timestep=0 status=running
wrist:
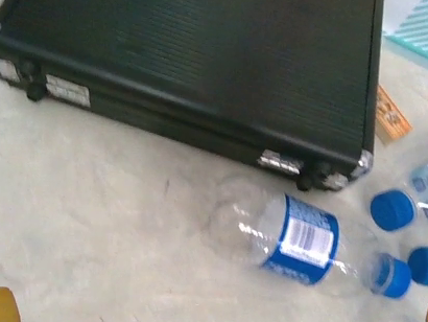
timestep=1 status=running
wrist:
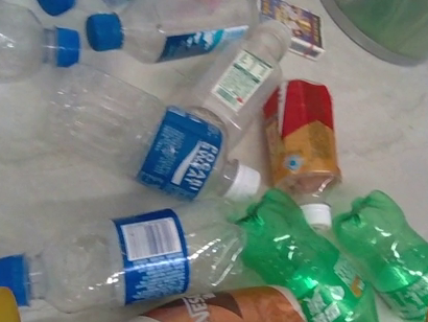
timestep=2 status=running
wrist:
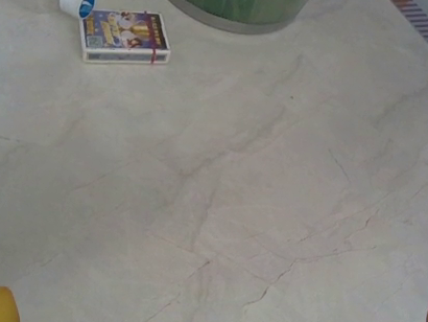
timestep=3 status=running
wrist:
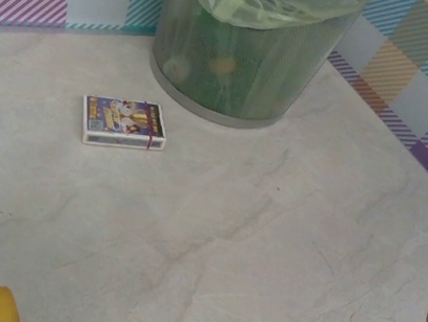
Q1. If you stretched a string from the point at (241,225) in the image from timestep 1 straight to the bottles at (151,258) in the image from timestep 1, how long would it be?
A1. It's about 80 mm.

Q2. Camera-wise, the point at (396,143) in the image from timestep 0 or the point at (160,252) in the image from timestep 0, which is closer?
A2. The point at (160,252) in the image from timestep 0 is closest.

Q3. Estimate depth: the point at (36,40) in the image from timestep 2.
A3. The camera is 405 mm from the point at (36,40) in the image from timestep 2.

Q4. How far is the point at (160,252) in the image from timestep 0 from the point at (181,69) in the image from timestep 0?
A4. Around 135 mm.

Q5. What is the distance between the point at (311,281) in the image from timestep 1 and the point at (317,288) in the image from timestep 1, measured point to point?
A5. About 6 mm, straight-line.

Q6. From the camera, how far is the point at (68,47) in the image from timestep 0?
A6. 282 mm, roughly.

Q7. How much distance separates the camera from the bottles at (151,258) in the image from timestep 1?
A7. 249 mm or so.

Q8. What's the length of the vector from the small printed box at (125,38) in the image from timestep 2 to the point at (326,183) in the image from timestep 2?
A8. About 252 mm, straight-line.

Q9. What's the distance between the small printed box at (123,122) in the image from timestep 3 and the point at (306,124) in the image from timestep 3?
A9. Best guess: 281 mm.

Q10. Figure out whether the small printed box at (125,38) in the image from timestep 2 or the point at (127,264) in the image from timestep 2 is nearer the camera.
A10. It looks like the point at (127,264) in the image from timestep 2 is nearer.

